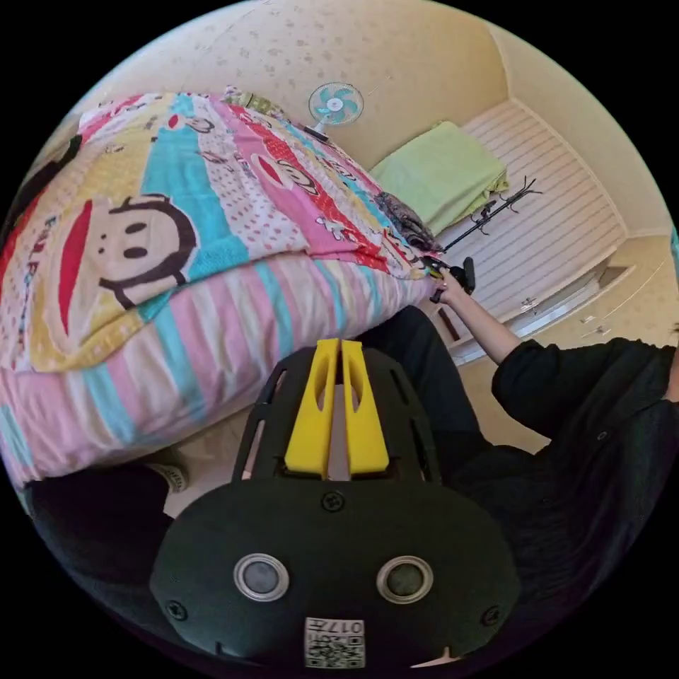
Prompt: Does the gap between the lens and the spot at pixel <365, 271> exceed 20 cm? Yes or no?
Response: yes

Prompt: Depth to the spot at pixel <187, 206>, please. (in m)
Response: 0.179 m

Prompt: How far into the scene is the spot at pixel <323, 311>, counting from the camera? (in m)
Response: 0.276 m

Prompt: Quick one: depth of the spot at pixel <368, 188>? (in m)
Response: 0.886 m

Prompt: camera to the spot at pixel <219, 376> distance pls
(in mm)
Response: 180 mm

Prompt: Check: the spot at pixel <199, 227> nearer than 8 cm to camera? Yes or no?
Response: no

